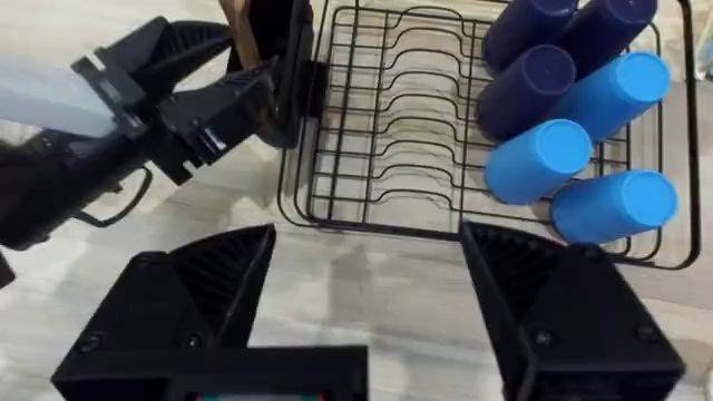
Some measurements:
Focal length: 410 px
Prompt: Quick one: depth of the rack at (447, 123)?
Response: 48.7 centimeters

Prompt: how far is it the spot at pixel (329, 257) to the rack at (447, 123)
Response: 21.2 centimeters

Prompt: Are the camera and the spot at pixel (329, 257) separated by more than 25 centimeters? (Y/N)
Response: Y

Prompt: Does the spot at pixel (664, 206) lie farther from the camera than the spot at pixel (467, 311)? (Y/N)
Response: N

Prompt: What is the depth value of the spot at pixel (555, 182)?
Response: 38.6 centimeters

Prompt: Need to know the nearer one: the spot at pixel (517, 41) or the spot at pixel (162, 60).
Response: the spot at pixel (162, 60)

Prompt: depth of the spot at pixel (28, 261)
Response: 46.5 centimeters

